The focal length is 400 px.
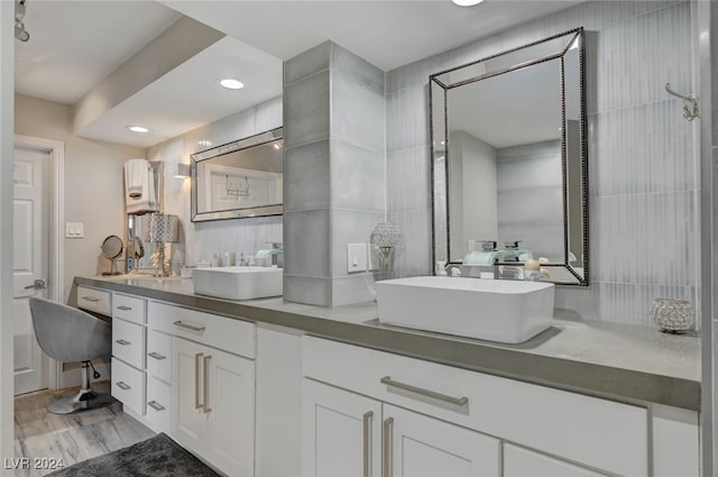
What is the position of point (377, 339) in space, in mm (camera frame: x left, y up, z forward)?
(-56, -304, 1189)

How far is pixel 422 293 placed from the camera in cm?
115

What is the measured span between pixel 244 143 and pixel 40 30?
124 centimetres

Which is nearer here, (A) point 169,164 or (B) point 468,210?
(B) point 468,210

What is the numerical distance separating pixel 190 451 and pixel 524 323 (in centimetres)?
177

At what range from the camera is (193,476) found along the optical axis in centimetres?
190

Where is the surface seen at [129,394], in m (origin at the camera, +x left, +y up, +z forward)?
(1.40, -0.95, 2.41)

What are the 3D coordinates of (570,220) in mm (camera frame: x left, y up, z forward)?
(-742, 63, 1386)

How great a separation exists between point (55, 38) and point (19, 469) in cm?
237

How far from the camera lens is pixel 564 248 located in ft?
4.60

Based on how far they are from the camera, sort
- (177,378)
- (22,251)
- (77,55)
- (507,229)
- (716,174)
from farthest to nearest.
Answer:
(22,251), (77,55), (177,378), (507,229), (716,174)

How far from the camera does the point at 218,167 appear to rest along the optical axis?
2.87m

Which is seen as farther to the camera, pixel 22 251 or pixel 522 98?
pixel 22 251

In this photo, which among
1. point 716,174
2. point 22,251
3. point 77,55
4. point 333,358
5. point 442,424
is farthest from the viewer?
point 22,251

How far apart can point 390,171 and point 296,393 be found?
108 centimetres

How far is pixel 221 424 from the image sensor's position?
1740 mm

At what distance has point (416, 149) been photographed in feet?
5.96

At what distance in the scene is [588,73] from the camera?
1.36 meters

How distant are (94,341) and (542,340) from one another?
2792mm

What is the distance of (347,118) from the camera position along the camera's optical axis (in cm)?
173

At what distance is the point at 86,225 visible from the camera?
3.40m

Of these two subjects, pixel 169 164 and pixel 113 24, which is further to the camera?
pixel 169 164

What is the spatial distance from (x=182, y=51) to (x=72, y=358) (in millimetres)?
2064
